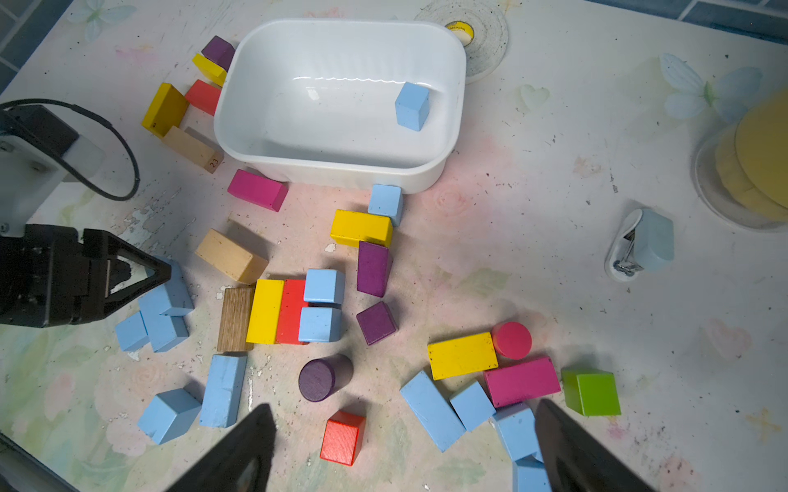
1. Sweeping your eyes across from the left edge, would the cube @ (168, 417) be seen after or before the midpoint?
before
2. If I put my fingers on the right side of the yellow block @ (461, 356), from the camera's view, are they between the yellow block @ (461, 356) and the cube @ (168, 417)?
no
